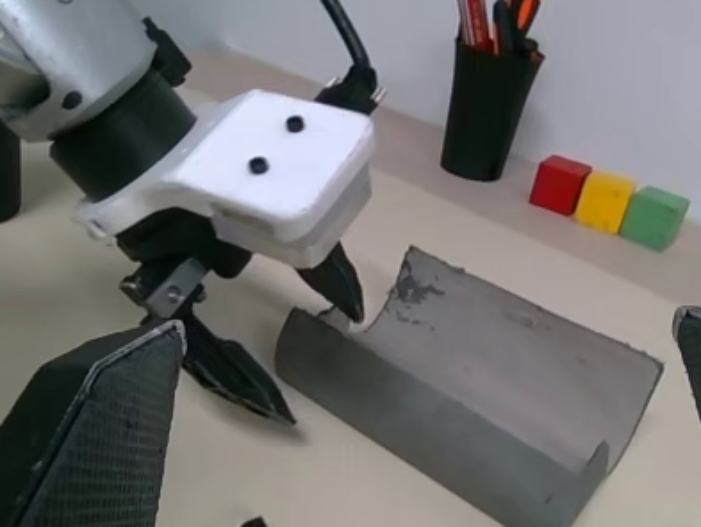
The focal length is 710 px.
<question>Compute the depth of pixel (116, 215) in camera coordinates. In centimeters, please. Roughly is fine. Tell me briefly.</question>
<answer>In camera coordinates, pixel (116, 215) has a depth of 25 cm.</answer>
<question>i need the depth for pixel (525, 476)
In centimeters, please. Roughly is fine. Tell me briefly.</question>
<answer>Pixel (525, 476) is at a depth of 27 cm.</answer>
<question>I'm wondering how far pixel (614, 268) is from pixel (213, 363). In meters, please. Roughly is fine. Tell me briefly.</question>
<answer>Pixel (213, 363) and pixel (614, 268) sit about 0.35 m from each other.</answer>
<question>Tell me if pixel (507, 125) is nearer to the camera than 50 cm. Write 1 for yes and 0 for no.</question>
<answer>0</answer>
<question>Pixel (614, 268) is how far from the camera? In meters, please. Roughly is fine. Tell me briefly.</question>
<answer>Along the camera's viewing axis, pixel (614, 268) is 0.53 m out.</answer>
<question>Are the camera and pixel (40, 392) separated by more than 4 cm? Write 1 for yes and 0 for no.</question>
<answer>1</answer>
